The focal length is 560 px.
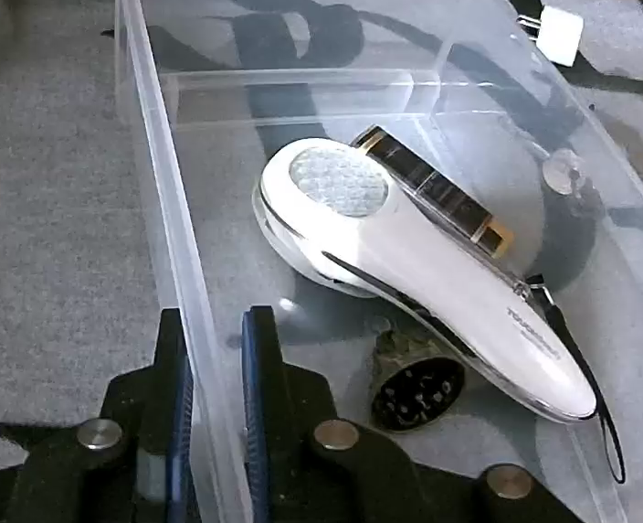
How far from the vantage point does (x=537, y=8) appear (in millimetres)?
383

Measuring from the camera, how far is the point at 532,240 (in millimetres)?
247

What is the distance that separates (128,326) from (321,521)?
0.410 ft

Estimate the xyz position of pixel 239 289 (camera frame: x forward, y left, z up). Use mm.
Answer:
(196, 28, -10)

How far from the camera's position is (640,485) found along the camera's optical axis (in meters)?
0.19

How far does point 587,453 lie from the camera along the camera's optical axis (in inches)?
7.64

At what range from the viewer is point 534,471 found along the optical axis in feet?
0.61

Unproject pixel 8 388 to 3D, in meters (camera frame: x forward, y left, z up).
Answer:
(0.154, 0.096, -0.043)

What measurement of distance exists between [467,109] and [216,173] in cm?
12.6

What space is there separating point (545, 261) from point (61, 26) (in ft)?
0.85

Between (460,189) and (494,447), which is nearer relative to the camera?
(494,447)

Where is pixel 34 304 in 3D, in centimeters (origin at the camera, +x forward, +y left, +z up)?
(17.2, 9.6, -1.7)

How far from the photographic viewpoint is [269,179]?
0.599ft

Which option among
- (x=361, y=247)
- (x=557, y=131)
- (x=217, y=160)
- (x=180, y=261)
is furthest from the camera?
(x=217, y=160)

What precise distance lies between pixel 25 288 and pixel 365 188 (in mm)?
121

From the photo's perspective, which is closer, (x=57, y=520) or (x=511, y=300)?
(x=57, y=520)

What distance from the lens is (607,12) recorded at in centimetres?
40.4

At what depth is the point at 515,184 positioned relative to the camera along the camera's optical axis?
0.26 m

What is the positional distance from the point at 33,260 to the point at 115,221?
0.113 ft

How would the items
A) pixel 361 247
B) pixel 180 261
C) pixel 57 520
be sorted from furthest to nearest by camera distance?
1. pixel 361 247
2. pixel 180 261
3. pixel 57 520

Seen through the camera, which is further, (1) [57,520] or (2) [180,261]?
(2) [180,261]

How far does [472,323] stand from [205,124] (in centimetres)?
13.8

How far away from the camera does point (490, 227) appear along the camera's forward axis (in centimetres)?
22.6
